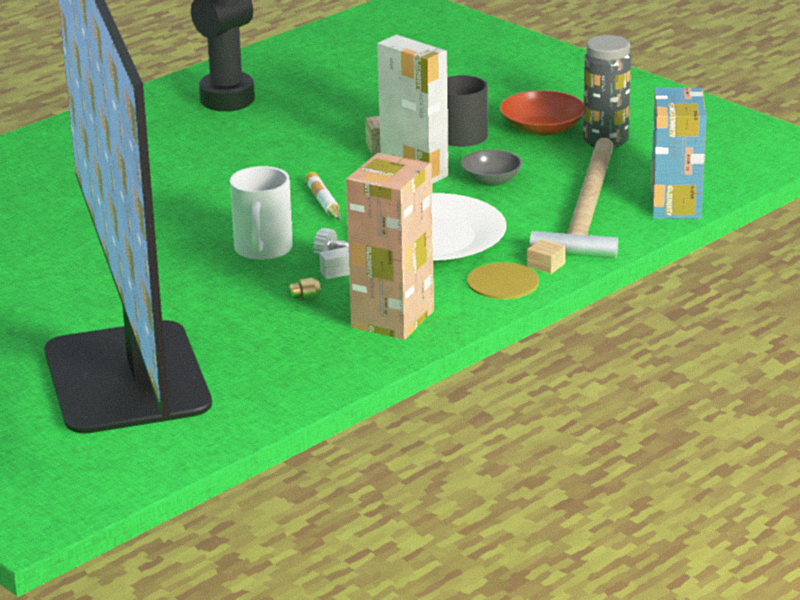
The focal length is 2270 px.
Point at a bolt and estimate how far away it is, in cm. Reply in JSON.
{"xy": [327, 241], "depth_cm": 290.4}
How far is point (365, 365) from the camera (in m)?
2.68
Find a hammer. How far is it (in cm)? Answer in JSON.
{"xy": [585, 212], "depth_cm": 296.7}
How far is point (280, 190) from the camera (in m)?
2.89
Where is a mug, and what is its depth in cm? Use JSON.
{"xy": [261, 212], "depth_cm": 289.1}
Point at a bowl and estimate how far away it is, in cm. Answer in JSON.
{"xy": [491, 166], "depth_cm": 313.3}
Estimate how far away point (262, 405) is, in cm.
260.7
